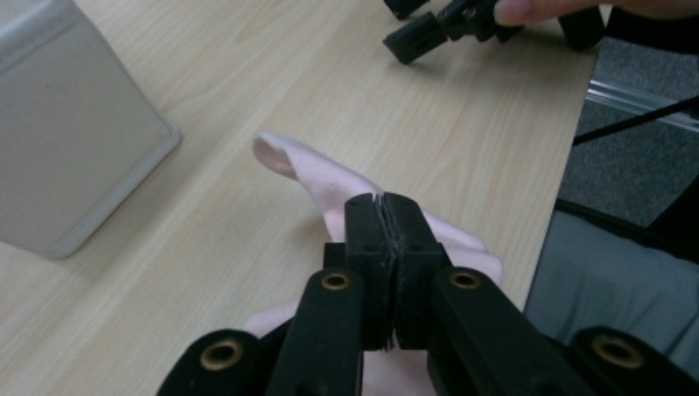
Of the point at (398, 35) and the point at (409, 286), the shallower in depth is the point at (409, 286).
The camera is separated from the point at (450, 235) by 6.5in.
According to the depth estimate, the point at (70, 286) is 7.7in from the camera.
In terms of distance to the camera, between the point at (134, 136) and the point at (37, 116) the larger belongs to the point at (134, 136).
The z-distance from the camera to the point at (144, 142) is 8.4in.
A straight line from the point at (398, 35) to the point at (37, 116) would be 8.2in long.
